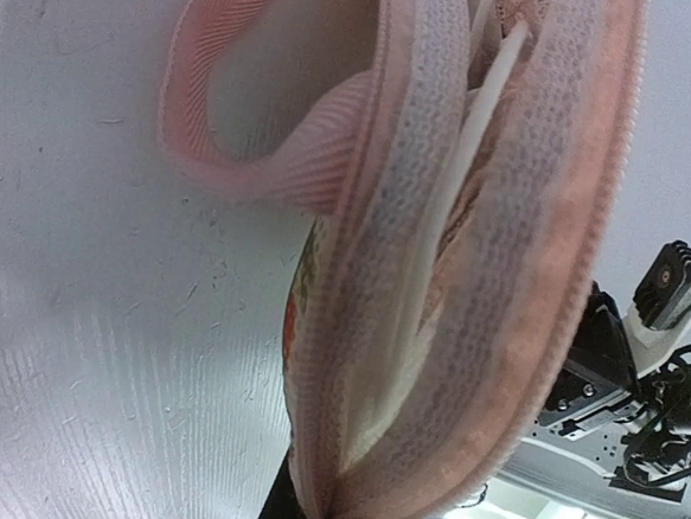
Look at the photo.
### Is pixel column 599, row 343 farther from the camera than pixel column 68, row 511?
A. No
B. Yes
B

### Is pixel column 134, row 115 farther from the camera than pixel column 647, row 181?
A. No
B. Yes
A

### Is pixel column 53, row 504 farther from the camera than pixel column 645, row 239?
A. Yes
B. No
B

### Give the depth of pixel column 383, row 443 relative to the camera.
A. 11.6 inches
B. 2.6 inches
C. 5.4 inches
B

